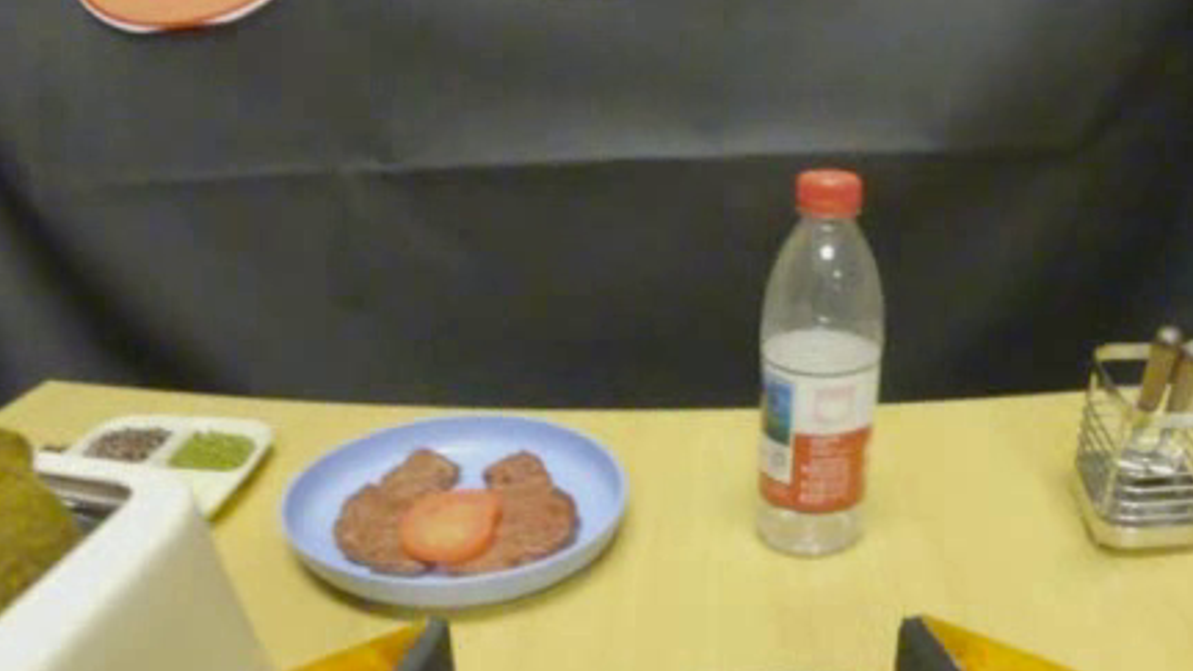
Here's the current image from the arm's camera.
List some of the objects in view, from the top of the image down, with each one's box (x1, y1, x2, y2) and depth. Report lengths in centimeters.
1. clear plastic bottle: [757, 168, 884, 555], 43.3 cm
2. blue plate: [282, 414, 627, 610], 54.3 cm
3. brown meat piece: [334, 450, 458, 574], 45.2 cm
4. brown meat piece: [456, 450, 577, 574], 47.7 cm

